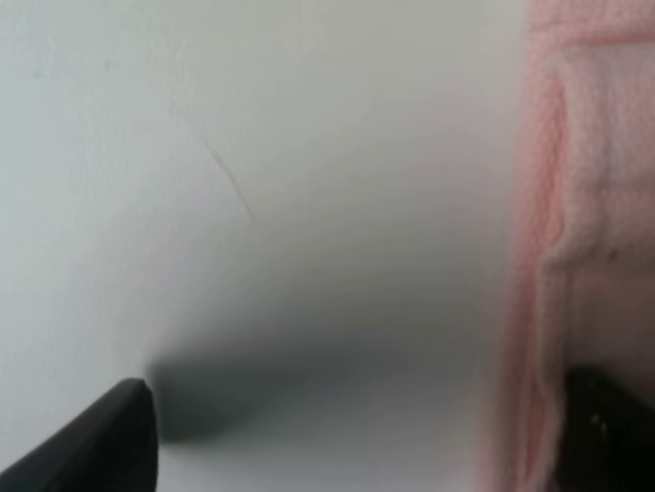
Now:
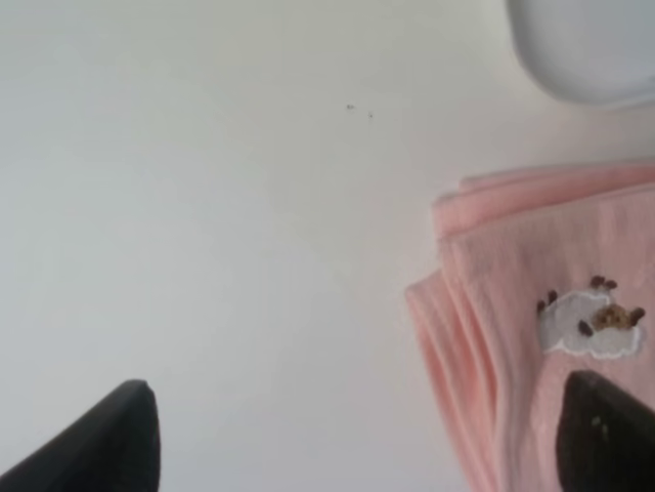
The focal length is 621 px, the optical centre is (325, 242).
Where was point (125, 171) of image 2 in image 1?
out of view
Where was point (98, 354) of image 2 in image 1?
out of view
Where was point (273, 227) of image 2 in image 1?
out of view
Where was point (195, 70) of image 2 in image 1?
out of view
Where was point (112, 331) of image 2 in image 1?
out of view
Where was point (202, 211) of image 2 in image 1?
out of view
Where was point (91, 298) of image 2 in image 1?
out of view
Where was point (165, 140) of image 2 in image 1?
out of view
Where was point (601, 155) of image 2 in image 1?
out of view
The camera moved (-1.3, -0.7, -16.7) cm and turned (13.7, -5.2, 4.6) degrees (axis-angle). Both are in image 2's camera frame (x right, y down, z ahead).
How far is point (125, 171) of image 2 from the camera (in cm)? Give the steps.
Same point in image 1: out of view, so can't triangulate
Estimated depth ≈ 26.1 cm
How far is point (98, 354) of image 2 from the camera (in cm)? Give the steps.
Same point in image 1: out of view, so can't triangulate
Estimated depth ≈ 27.4 cm
